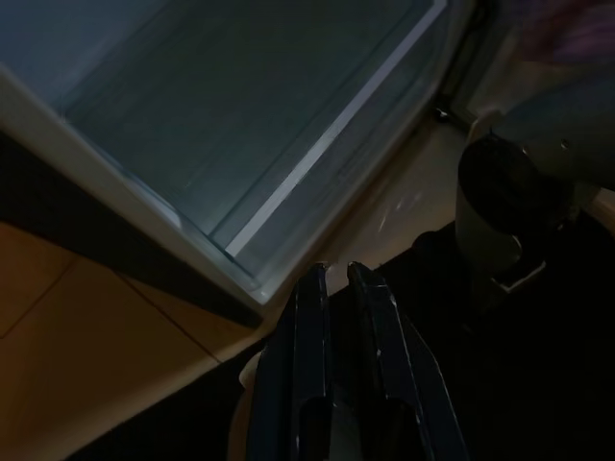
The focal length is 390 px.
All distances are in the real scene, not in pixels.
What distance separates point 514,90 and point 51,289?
2.577ft

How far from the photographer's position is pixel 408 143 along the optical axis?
664 mm

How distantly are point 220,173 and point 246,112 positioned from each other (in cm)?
7.4

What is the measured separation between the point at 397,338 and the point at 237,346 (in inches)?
21.47

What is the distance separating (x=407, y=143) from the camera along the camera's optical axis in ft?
2.17

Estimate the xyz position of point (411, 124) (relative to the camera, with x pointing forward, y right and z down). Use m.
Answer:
(0.609, 0.157, -0.170)

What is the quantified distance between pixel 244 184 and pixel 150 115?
0.14 meters

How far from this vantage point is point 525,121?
0.922 ft

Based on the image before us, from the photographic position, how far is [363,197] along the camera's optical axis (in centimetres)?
63.6

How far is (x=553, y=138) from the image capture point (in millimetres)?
259

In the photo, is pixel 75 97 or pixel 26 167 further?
pixel 75 97

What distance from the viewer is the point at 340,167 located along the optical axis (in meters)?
0.52

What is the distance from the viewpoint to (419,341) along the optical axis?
3.00 inches

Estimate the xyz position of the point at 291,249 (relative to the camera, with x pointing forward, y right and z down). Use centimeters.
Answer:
(52.5, -2.9, 2.4)

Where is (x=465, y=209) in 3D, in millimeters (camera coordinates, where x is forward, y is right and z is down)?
(364, 145, -21)

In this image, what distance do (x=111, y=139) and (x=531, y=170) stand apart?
0.39 m

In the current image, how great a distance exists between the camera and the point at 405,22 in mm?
417

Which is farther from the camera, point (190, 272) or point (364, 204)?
point (364, 204)

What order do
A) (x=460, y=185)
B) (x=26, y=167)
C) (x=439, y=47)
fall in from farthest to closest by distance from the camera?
(x=439, y=47) → (x=460, y=185) → (x=26, y=167)

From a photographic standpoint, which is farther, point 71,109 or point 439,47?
point 439,47

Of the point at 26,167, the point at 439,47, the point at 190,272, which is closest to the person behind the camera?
the point at 26,167

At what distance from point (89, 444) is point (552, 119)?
68.2 cm

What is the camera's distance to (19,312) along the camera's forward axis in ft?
2.06
